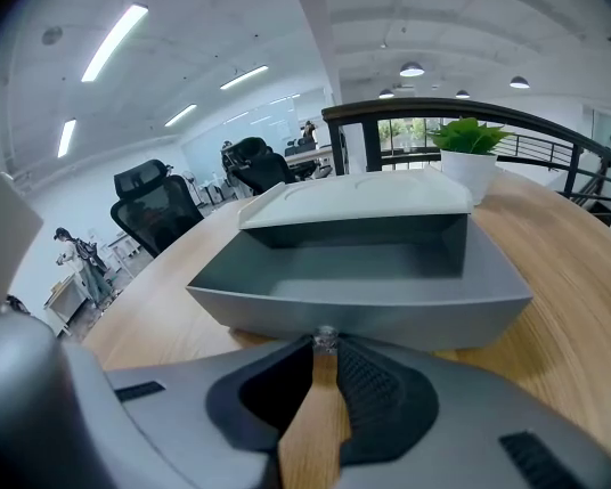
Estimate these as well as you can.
**Question:** From where this photo was taken, how far away is the surface at (274, 177)?
1) 4.764 m
2) 2.344 m
3) 0.567 m
4) 1.153 m
**Answer:** 4

**Question:** What's the depth of the surface at (258, 332) in this frame?
1) 0.142 m
2) 0.084 m
**Answer:** 1

**Question:** Depth estimate for the drawer located at (366, 286), please.
1) 0.153 m
2) 0.276 m
**Answer:** 1

**Question:** Work out whether the surface at (295, 213) or the surface at (202, 155) is the more distant one.
1) the surface at (202, 155)
2) the surface at (295, 213)
**Answer:** 1

**Question:** Checking: how far is the surface at (196, 137) from my camera right now?
1) 7.264 m
2) 4.440 m
3) 11.885 m
**Answer:** 2

**Question:** Determine the distance from the surface at (258, 332) to the drawer located at (366, 286).
1) 0.043 m
2) 0.027 m
3) 0.068 m
4) 0.108 m
**Answer:** 4

**Question:** How far into the scene is the surface at (197, 161), counting from the camera?
1) 4.766 m
2) 7.778 m
**Answer:** 1

